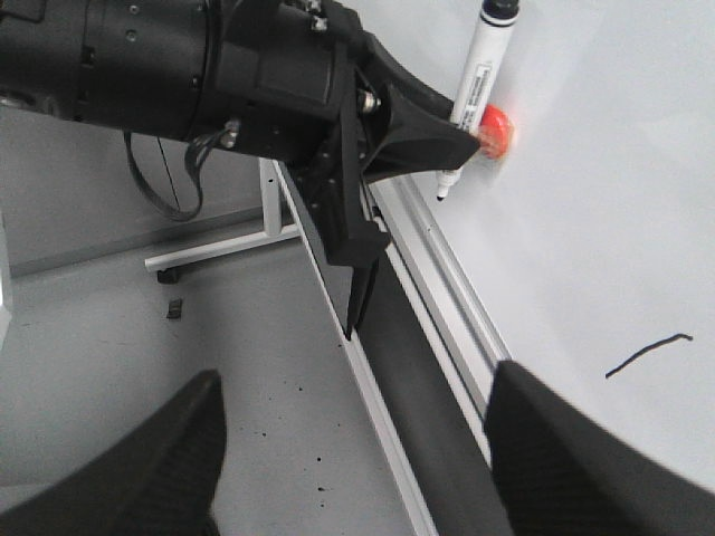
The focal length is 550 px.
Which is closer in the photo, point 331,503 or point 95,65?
point 95,65

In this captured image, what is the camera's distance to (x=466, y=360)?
0.388 m

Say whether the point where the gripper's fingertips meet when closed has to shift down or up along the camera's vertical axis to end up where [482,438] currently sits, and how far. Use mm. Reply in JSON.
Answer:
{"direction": "down", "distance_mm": 105}

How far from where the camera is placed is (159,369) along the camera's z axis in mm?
1129

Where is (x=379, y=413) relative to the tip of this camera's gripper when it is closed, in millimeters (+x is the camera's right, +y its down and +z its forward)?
(22, 171, 590)

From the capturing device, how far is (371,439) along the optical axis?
1.092 m

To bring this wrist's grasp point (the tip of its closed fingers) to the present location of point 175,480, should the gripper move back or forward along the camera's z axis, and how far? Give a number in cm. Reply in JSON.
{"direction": "back", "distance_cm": 3.5}

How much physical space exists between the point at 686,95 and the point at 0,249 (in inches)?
19.58

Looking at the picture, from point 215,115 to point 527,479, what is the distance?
167 mm

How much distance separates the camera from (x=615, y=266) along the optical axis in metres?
0.254

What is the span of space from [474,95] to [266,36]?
10.5cm

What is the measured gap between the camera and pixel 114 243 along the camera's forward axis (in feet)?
3.877

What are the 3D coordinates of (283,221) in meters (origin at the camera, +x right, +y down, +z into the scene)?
(-0.180, -0.079, 1.247)

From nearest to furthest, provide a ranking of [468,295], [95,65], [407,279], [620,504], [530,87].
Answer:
[620,504] < [95,65] < [530,87] < [468,295] < [407,279]

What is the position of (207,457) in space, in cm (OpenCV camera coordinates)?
(-2.7, 3.5, 9.5)

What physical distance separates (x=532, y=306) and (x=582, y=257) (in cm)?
6.2

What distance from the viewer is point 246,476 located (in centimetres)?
103.8

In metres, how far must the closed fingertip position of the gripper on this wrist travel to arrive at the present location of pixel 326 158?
0.133

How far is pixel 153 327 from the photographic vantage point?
1.177 m

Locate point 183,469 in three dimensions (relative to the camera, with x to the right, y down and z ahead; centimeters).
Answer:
(-2.7, 3.3, 8.5)

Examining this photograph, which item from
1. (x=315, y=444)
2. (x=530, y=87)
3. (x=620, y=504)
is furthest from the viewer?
(x=315, y=444)

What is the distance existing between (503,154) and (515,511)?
0.777 feet

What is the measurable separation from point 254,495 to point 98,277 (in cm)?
58.9

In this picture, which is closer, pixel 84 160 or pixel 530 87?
pixel 530 87

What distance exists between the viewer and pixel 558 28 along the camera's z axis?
0.817 feet

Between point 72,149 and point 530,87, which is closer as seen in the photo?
point 530,87

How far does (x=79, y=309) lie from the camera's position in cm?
118.1
